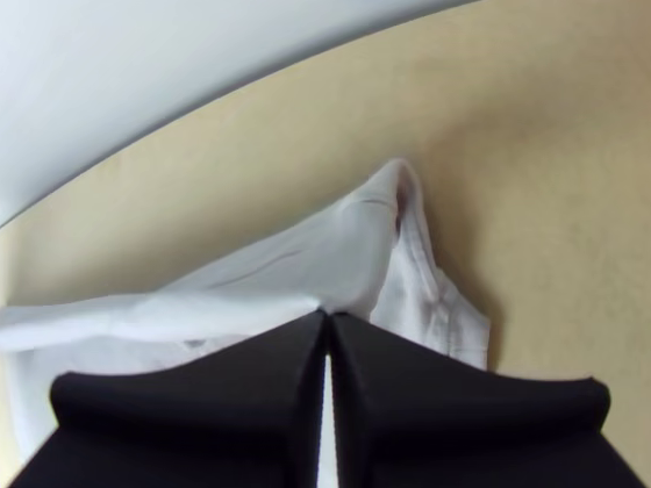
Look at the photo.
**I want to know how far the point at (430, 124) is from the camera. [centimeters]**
About 20.7 cm.

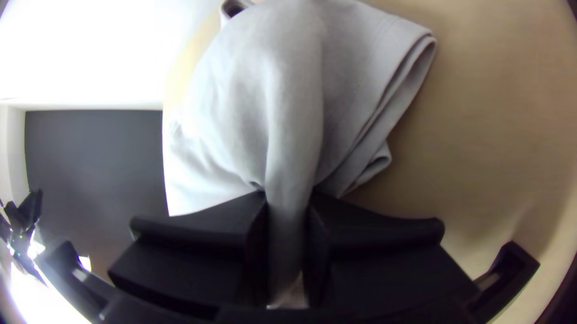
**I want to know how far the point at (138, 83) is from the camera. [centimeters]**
About 52.5 cm.

